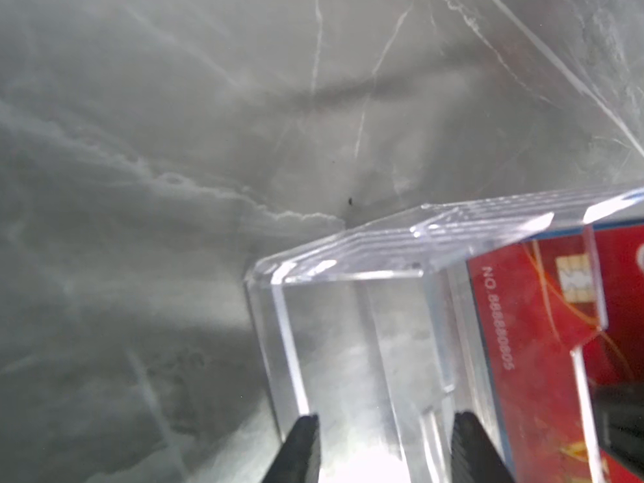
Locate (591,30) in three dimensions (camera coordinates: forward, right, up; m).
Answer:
(0.185, 0.132, 0.096)

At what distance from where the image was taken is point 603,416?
3.90 inches

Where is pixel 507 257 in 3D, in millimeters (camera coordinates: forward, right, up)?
(110, 49, -4)

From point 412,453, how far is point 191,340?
0.248 feet

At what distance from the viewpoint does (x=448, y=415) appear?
0.143m

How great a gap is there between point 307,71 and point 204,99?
29 millimetres

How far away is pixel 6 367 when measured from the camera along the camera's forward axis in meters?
0.098

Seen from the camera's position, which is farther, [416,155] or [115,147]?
[416,155]

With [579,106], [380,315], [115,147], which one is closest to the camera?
[115,147]

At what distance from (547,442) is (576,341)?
0.029m

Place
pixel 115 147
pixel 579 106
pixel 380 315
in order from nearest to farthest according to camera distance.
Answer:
pixel 115 147 → pixel 380 315 → pixel 579 106

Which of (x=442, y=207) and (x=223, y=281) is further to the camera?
(x=442, y=207)

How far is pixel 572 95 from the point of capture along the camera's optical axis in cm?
17.8

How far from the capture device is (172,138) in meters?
0.108

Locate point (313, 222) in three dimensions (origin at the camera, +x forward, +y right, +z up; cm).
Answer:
(12.4, -0.2, 0.5)

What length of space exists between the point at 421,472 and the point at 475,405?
0.027m

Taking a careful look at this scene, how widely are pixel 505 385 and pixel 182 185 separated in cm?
9.9

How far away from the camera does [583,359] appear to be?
102 mm

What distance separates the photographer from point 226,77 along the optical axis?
0.369ft

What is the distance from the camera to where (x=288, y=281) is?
11.8cm

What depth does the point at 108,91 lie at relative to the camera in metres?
0.102

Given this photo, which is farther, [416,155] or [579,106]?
[579,106]

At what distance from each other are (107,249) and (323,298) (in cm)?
5.3
